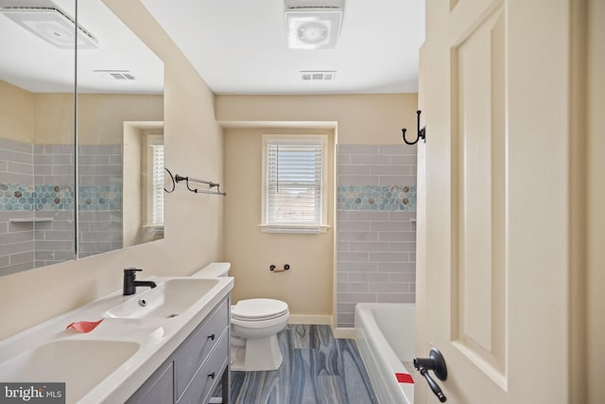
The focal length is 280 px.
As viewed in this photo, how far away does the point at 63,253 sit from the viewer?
1026mm

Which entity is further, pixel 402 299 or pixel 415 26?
pixel 402 299

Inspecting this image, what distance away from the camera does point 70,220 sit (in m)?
1.04

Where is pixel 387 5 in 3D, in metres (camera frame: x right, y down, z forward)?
(0.48, -1.11, 1.60)

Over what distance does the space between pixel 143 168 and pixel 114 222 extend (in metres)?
0.34

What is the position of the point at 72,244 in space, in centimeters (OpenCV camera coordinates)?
(-85, 16, 105)

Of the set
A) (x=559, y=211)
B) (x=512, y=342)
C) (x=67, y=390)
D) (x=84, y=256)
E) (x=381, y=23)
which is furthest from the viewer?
(x=381, y=23)

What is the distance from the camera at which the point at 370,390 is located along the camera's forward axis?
6.71ft

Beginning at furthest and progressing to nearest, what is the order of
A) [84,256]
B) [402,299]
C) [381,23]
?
[402,299], [381,23], [84,256]

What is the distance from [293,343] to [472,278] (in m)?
2.42

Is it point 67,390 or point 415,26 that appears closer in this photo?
point 67,390

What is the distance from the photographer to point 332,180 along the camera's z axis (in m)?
3.17

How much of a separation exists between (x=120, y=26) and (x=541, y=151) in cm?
165

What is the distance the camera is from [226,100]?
2904 mm

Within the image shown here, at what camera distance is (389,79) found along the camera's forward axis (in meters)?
2.54

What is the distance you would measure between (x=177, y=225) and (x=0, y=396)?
134 cm

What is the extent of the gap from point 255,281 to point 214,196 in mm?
1061

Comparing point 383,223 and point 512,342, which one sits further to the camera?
point 383,223

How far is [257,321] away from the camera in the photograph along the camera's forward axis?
2.17 meters

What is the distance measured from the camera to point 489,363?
1.76ft

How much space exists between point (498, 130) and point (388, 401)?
1681 mm

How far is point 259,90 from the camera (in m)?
2.79

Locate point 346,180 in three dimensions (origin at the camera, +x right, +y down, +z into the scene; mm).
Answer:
(444, -220, 2871)
